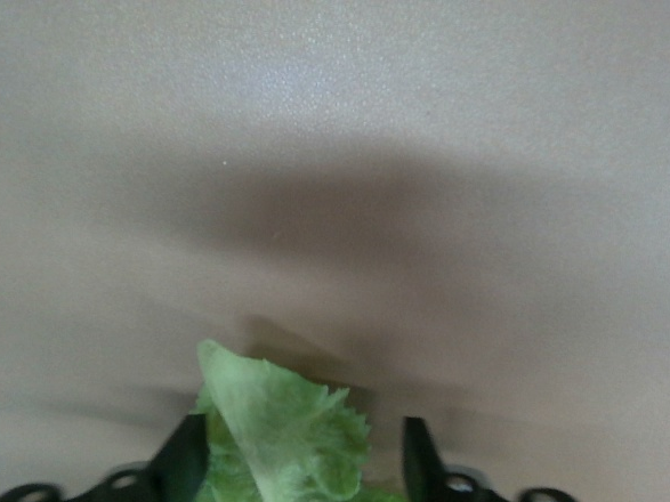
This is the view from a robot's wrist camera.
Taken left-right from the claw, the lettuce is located 0.3 inches left.
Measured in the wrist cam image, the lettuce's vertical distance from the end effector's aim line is 0.4 inches down.
